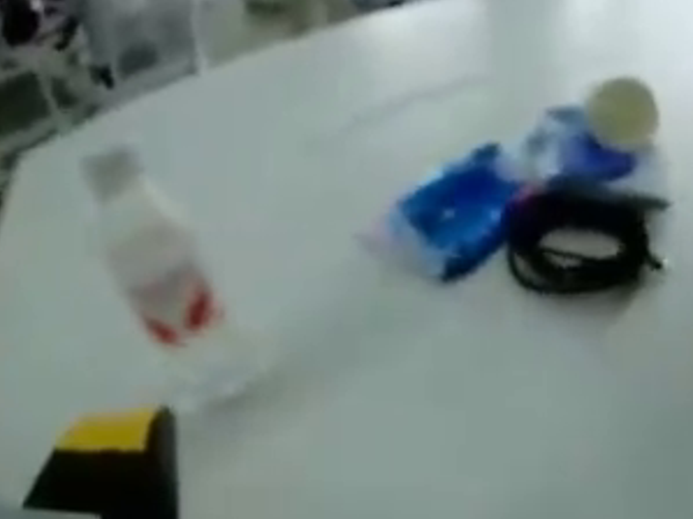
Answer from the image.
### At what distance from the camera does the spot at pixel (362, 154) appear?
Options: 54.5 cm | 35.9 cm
54.5 cm

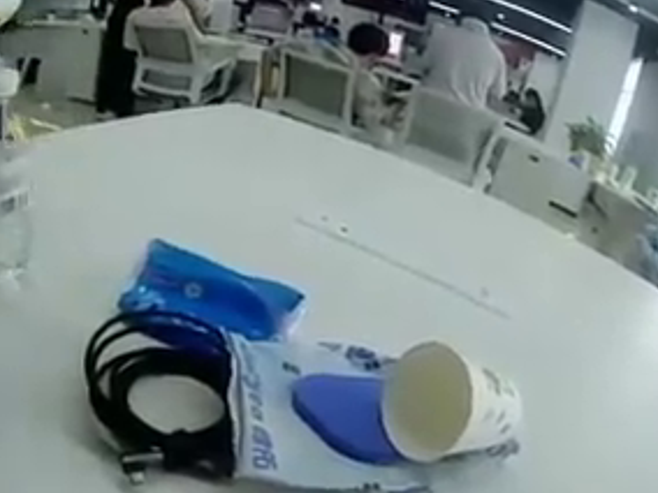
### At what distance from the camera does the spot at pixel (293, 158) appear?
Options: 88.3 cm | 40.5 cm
88.3 cm

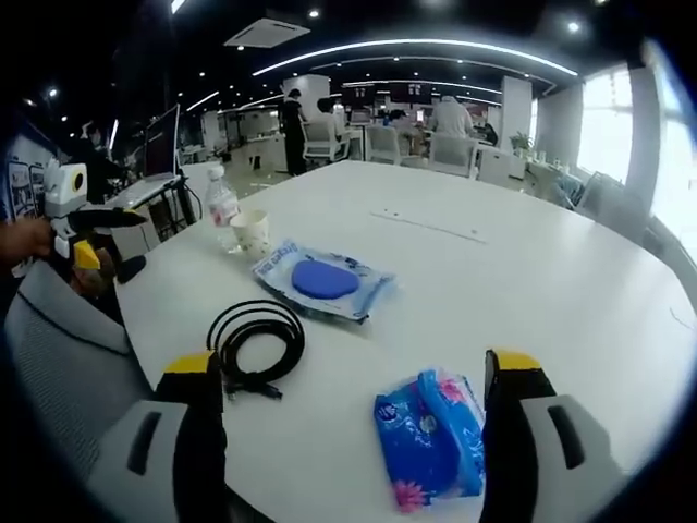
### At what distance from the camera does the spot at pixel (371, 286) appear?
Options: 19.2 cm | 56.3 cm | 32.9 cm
32.9 cm

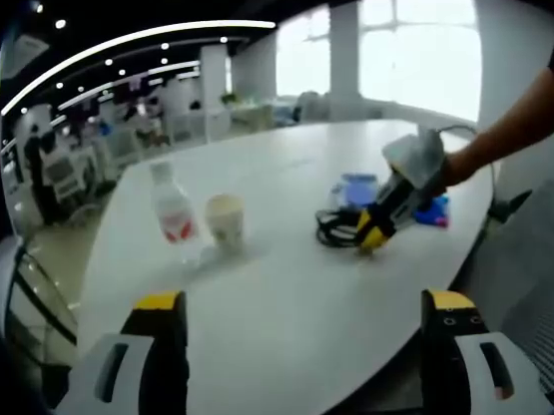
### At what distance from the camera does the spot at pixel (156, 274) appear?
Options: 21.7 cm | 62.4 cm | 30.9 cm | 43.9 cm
30.9 cm

